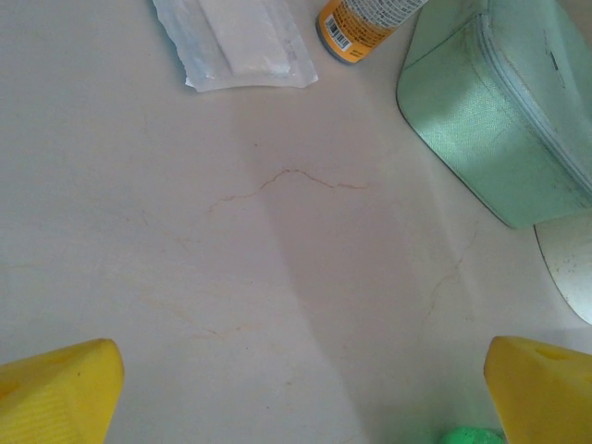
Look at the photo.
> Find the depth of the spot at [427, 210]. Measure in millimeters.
315mm
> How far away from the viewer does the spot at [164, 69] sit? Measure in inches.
8in
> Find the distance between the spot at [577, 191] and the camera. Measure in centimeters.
32cm
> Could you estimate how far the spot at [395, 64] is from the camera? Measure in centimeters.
35cm
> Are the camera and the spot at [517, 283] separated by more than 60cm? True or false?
false
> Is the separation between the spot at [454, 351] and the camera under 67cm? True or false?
true
